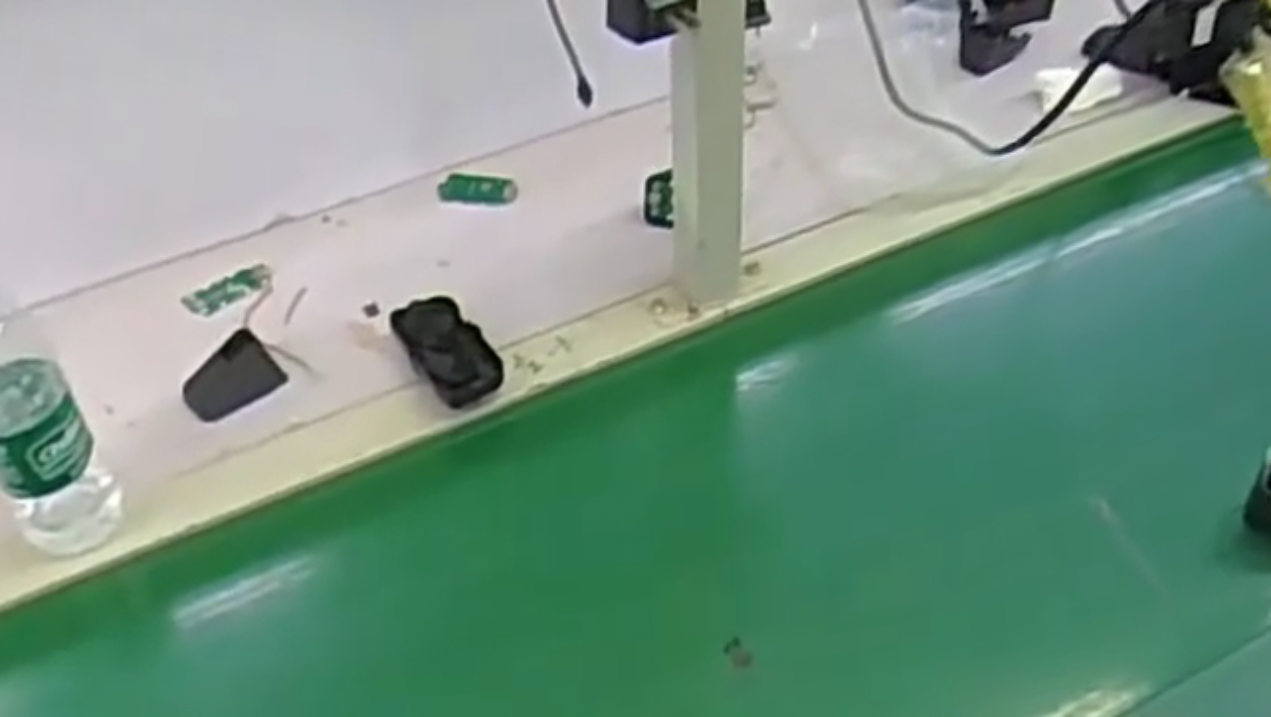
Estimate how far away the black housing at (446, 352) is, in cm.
97.5
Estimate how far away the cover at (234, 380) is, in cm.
96.8
